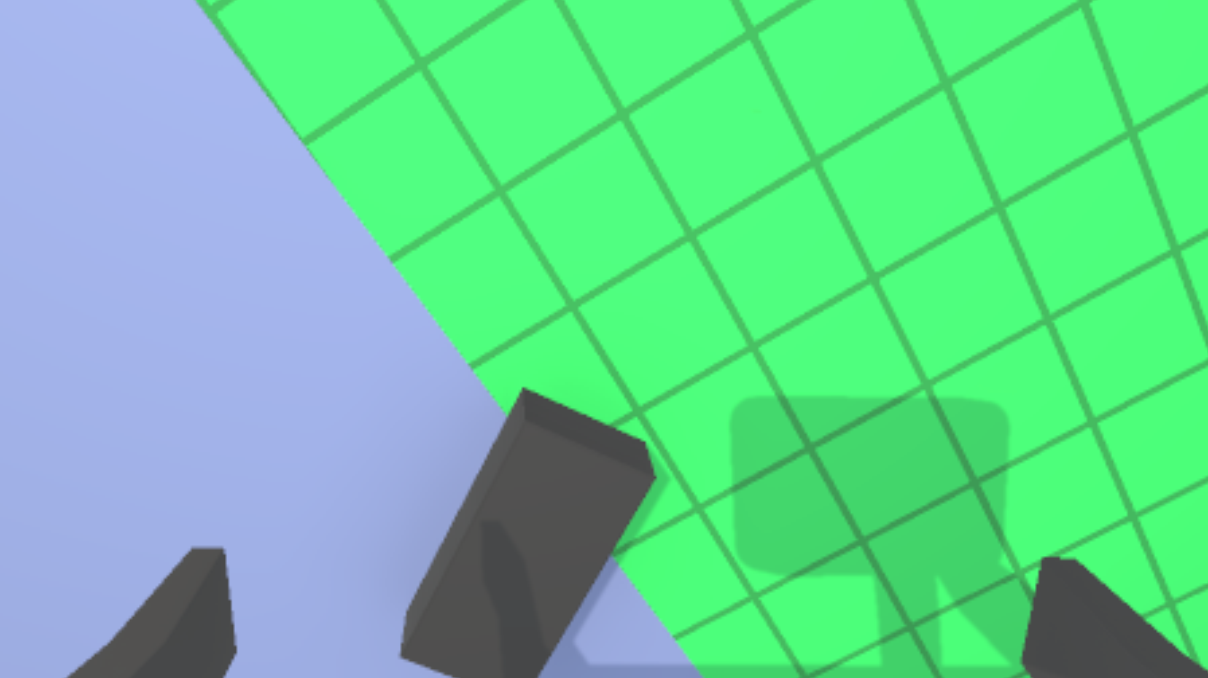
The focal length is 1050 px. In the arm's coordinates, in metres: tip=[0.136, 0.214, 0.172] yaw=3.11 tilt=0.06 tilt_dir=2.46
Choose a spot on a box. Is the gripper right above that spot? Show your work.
Box: at (525, 547)
Where the gripper would land: (567, 301)
Gap right in the picture ≈ -0.011 m
Gap up in the picture ≈ -0.058 m
Picture right, in the arm's axes = (cos(yaw), sin(yaw)) = (cos(3.11), sin(3.11)) = (-1.000, 0.032)
Picture up, in the arm's axes = (-sin(yaw), cos(yaw)) = (-0.032, -1.000)
Move = gap right × picture right + gap up × picture up = -0.011 × (-1.000, 0.032) + (-0.058) × (-0.032, -1.000) = (0.013, 0.058) m
Goal = tip + move = (0.136, 0.214) + (0.013, 0.058) = (0.149, 0.272) m
Distance to move = √(0.013² + 0.058²) = 0.059 m
Lined up (within 0.02 m)? 0.059 ≥ 0.02, so no
